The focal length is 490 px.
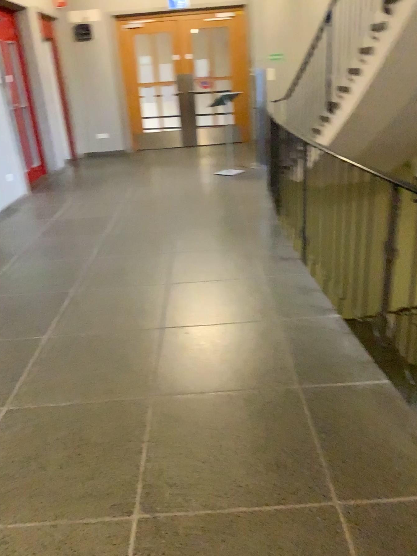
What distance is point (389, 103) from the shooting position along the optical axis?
446cm

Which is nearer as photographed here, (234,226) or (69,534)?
(69,534)

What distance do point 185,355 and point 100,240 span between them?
225 cm

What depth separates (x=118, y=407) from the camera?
2.25m

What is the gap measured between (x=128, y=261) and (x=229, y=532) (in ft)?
8.78

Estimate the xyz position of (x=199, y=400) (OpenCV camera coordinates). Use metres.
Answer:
(-0.04, 0.56, 2.25)

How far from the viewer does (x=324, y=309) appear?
2964 millimetres

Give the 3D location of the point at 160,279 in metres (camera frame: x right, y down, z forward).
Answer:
(-0.35, 0.01, 3.60)

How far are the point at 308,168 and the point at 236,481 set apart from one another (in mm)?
2076

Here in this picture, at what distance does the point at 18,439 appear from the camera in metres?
2.09

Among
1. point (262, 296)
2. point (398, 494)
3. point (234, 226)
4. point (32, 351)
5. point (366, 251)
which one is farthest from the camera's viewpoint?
point (234, 226)

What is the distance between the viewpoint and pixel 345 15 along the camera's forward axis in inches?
164

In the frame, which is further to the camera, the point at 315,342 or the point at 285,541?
the point at 315,342

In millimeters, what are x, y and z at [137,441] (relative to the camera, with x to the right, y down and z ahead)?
(-294, 675, 2025)

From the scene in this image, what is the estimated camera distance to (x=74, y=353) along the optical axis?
2722mm

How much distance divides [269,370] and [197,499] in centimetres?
84

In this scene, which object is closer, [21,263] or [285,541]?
[285,541]

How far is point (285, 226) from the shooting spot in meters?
4.29

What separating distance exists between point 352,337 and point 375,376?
38cm

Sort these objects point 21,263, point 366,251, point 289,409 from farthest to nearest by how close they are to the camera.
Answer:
point 21,263 > point 366,251 > point 289,409

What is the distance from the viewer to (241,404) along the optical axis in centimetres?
220

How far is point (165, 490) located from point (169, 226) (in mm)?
3251

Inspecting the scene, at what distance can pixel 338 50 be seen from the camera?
4504 millimetres
